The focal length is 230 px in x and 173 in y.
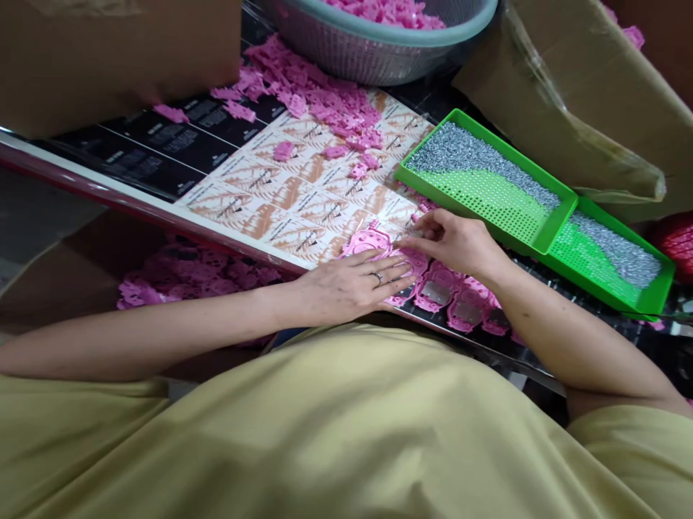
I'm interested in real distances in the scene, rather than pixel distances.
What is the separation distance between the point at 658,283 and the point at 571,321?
1.161ft

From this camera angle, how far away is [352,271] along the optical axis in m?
0.226

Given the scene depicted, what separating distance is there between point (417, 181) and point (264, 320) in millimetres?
262

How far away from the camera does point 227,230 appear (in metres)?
0.259

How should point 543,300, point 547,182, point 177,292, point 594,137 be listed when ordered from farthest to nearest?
point 177,292, point 547,182, point 594,137, point 543,300

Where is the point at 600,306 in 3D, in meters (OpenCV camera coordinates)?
(0.415, 0.103, 0.313)

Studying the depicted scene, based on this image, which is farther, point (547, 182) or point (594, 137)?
point (547, 182)

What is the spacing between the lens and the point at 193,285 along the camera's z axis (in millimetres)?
648

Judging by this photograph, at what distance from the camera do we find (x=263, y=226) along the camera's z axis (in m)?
0.263

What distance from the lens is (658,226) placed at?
33.1 centimetres

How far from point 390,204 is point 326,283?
6.19 inches

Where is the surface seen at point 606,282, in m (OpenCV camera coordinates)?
(0.420, 0.051, 0.308)

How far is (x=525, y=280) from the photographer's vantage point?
0.191 meters

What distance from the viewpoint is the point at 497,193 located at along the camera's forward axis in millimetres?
296

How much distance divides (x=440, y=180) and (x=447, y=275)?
0.167m

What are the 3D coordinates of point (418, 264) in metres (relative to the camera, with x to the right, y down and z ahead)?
(0.091, 0.008, 0.272)

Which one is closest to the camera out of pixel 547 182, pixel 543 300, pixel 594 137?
pixel 543 300

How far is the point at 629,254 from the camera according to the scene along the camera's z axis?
310 millimetres

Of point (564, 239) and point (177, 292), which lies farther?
point (177, 292)

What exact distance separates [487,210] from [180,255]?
709mm

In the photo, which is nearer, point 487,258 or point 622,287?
point 487,258

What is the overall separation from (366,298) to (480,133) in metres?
0.325

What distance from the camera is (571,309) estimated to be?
18.0cm
